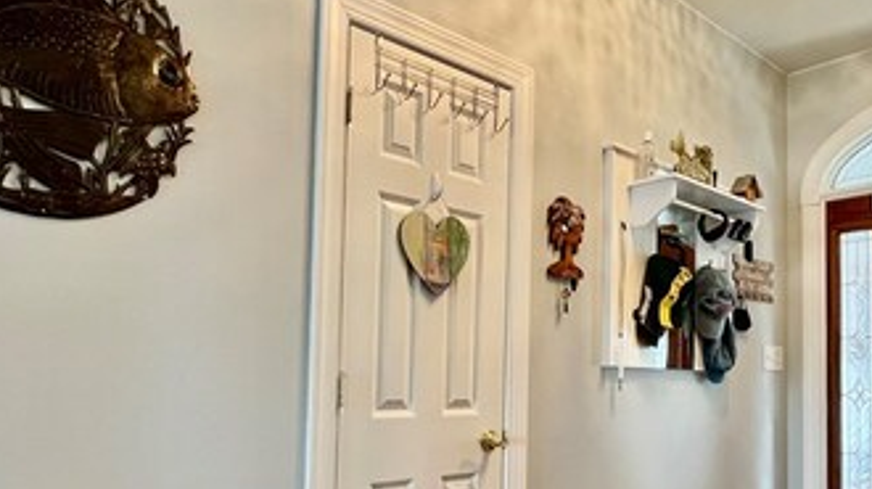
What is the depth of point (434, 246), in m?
1.946
